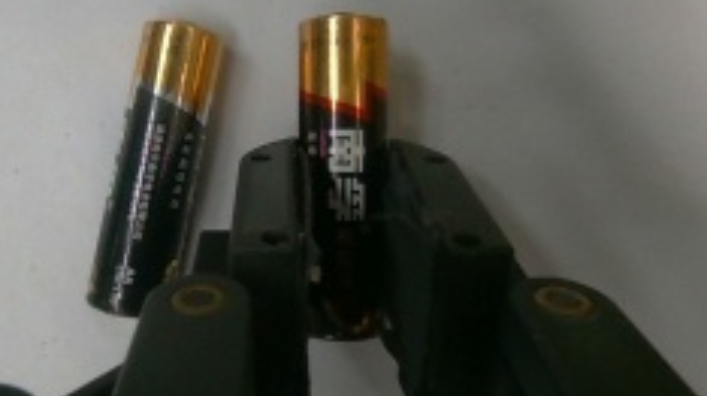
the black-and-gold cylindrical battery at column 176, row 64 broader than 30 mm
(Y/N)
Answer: N
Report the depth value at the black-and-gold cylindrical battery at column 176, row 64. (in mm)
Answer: Roughly 109 mm
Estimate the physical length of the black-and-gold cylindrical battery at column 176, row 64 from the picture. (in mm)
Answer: Roughly 49 mm
